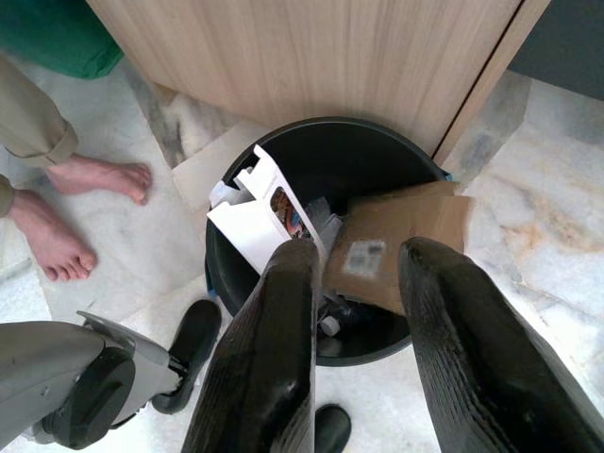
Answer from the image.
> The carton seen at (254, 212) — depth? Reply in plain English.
Roughly 48.1 centimeters from the viewpoint.
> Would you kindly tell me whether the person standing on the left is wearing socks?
No, their feet are bare.
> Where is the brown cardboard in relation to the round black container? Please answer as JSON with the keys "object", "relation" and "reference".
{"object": "brown cardboard", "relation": "in", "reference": "round black container"}
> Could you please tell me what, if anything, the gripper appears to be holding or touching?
The gripper's fingers are open, and it doesn't appear to be holding anything.
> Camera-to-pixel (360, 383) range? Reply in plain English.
It's about 65.9 centimeters away.
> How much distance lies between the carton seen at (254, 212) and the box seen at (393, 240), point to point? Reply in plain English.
Straight line: 18.1 centimeters.
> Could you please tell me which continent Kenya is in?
Kenya is in Africa.
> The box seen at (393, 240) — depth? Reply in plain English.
That's 49.6 centimeters.
